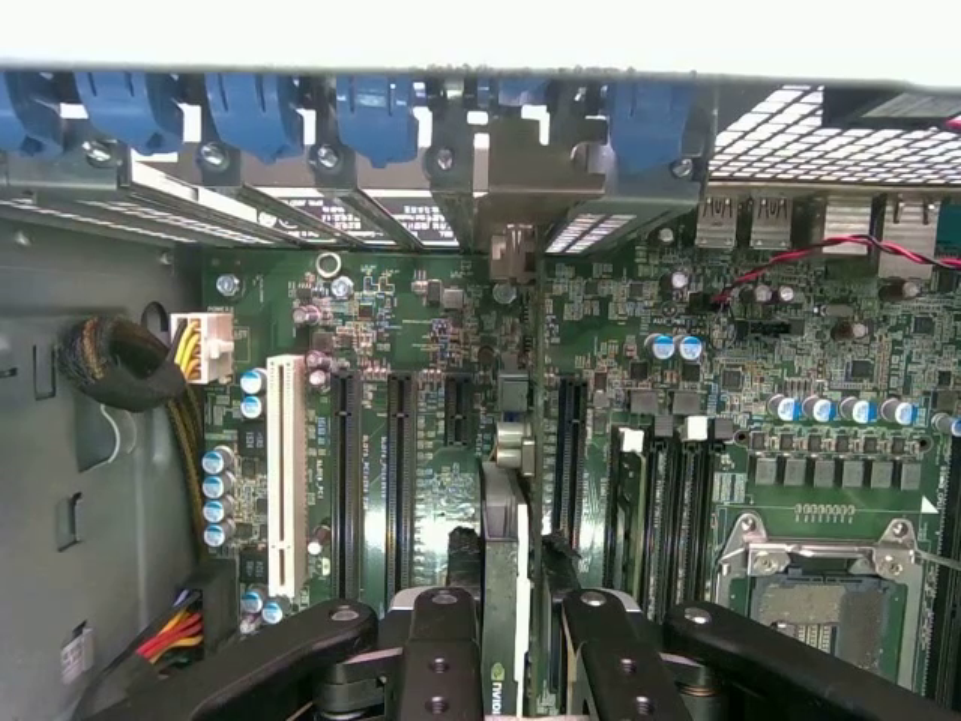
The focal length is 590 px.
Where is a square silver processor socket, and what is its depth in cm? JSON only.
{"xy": [811, 579], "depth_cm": 21.6}
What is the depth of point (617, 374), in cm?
21.3
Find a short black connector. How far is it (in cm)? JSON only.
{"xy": [452, 409], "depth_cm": 21.3}
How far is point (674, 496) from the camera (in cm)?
21.6
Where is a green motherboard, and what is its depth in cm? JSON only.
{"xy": [436, 316], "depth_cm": 21.3}
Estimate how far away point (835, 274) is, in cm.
20.8
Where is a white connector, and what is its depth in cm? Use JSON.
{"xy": [280, 451], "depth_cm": 20.7}
